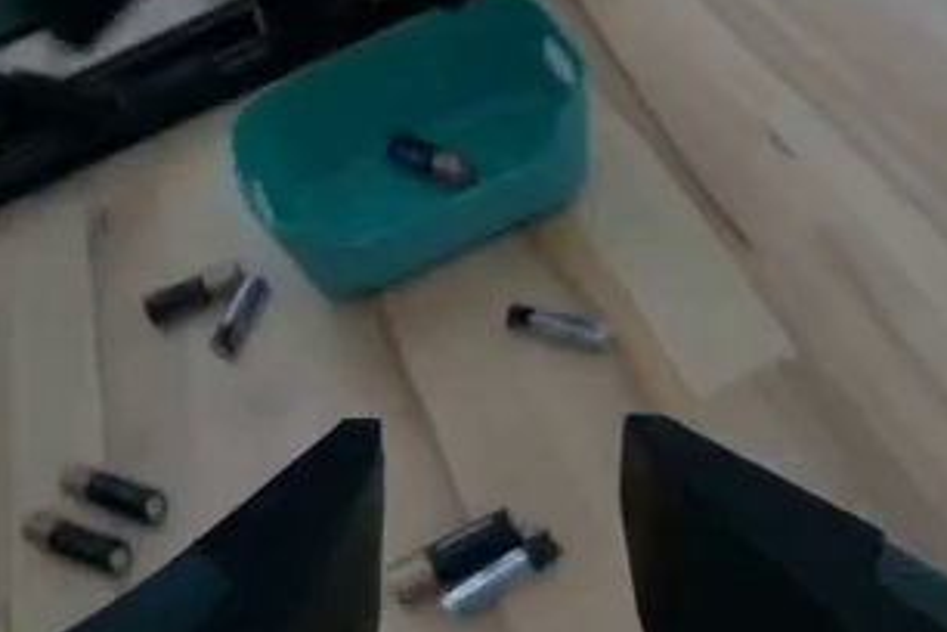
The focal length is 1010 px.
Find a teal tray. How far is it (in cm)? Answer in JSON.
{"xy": [465, 79], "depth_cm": 49.1}
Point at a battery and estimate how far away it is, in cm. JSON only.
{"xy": [109, 491], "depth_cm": 41.0}
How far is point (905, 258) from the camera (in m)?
0.38
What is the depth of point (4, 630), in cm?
39.3
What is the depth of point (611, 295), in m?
0.41
